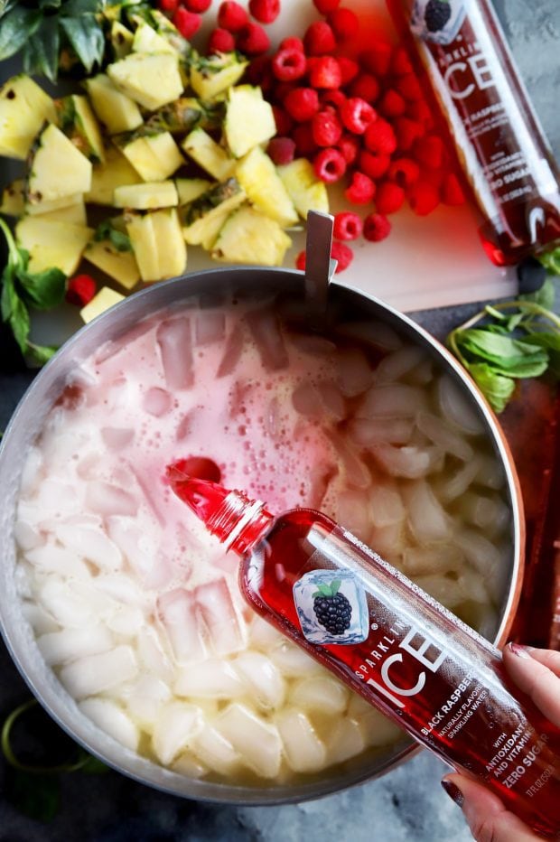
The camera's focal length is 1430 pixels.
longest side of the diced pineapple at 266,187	4.7 centimetres
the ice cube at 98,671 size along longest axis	4.1 centimetres
